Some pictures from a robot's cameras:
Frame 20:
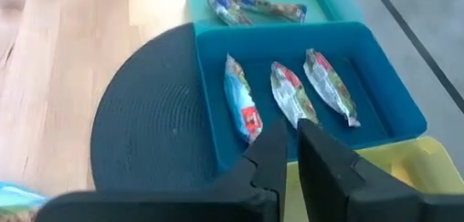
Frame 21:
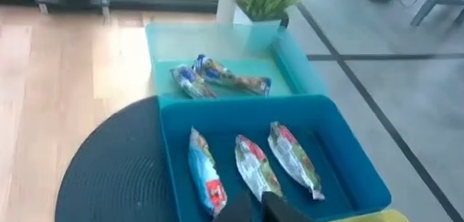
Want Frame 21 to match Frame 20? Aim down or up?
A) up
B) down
B) down
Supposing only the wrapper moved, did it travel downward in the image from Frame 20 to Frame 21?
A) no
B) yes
B) yes
